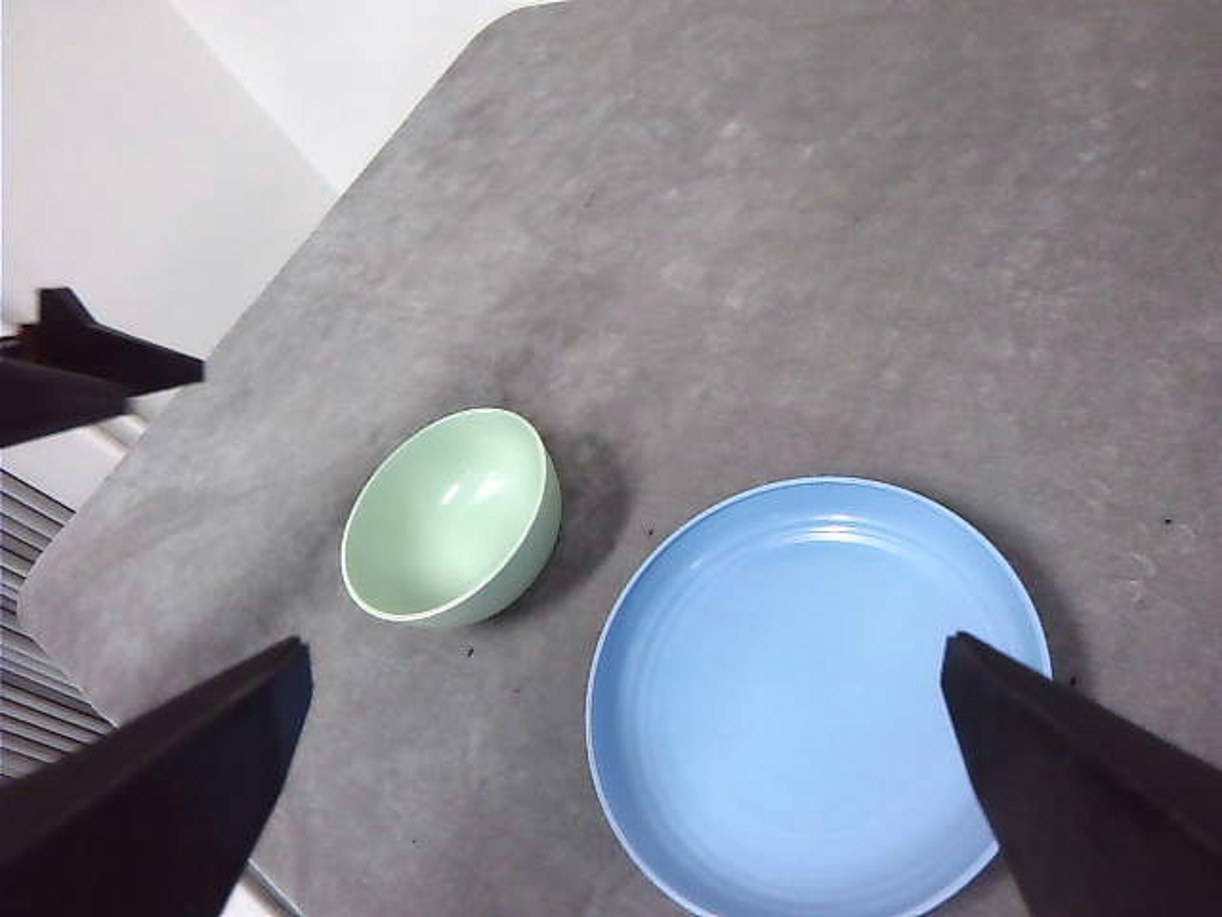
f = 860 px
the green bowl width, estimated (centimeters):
13.5
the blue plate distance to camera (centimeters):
37.1
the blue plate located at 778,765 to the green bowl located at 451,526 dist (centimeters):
26.3
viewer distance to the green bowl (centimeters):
54.5
